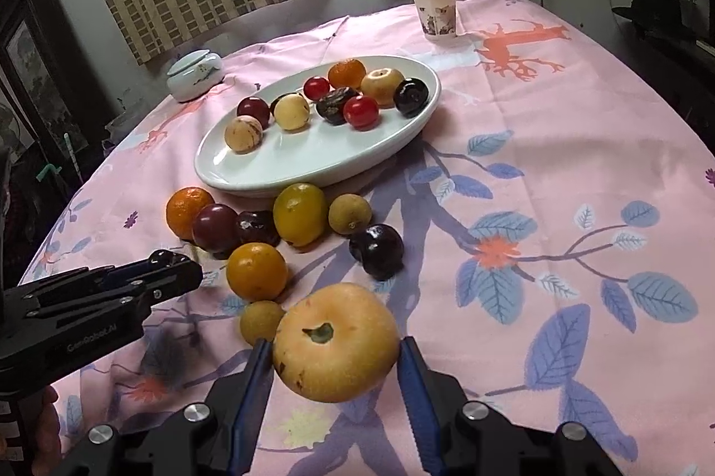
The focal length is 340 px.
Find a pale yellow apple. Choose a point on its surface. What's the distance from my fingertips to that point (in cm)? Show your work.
Where the fingertips would meet: at (340, 354), depth ≈ 12.9 cm
Pale yellow apple: at (337, 342), depth ≈ 11.1 cm
Forward = object depth - fingertip depth = 11.1 - 12.9 = -1.8 cm
Right of the fingertips ≈ -0.1 cm
Down from the fingertips ≈ -0.9 cm
Distance = √(forward² + right² + down²) = √((-1.8)² + (-0.1)² + (-0.9)²) = 2.0 cm
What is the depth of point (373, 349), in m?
0.109
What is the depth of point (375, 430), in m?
0.143
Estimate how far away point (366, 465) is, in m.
0.129
